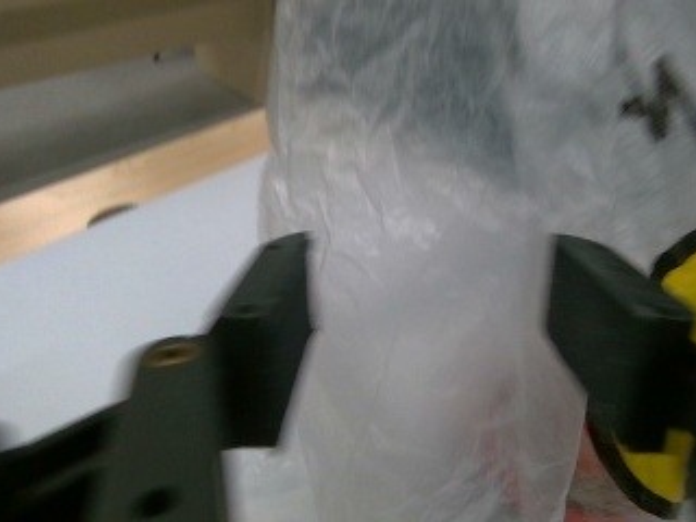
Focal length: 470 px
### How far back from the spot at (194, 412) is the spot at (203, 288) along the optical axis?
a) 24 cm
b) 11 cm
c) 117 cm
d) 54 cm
a

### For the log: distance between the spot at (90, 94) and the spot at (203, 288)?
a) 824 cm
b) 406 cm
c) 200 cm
c

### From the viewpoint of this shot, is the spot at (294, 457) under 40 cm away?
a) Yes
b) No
a

